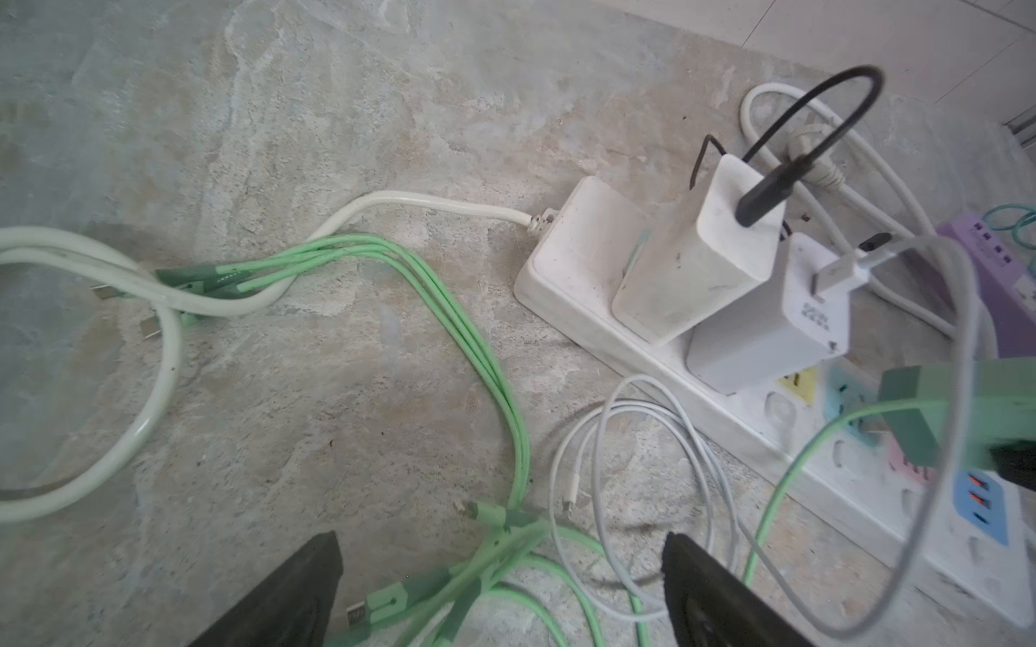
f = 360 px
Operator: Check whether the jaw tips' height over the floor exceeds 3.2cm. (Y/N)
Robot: Y.
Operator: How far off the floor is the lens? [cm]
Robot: 17.2cm.
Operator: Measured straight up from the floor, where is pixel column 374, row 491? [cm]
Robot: 0.0cm.
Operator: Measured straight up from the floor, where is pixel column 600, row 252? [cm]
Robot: 2.9cm.
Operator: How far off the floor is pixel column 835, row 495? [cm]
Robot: 2.9cm.
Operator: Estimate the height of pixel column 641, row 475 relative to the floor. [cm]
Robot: 0.0cm.
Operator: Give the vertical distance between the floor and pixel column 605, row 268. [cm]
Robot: 2.9cm.
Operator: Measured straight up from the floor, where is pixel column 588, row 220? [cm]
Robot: 3.0cm.
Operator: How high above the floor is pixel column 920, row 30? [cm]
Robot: 3.9cm.
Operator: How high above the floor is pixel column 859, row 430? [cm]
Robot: 3.1cm.
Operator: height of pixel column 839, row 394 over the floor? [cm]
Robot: 3.1cm.
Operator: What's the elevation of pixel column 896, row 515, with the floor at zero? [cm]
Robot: 3.1cm.
